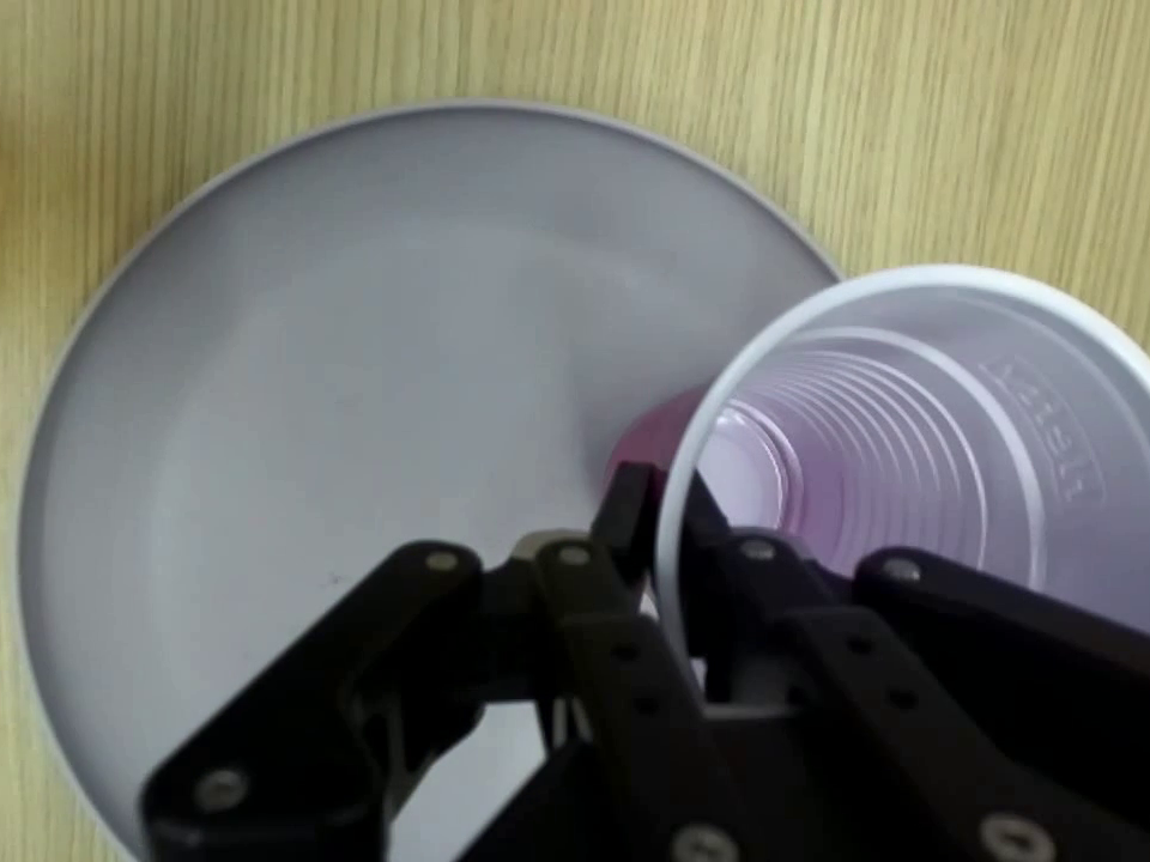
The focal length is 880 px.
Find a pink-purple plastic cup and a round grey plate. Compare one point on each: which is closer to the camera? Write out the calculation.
Pink-purple plastic cup: at (909, 466), depth: about 19.2 cm
Round grey plate: at (370, 358), depth: about 25.8 cm
Compare the depths: 19.2 < 25.8
Answer: pink-purple plastic cup
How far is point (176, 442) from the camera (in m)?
0.26
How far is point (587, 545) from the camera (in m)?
0.13
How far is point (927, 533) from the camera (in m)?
0.19
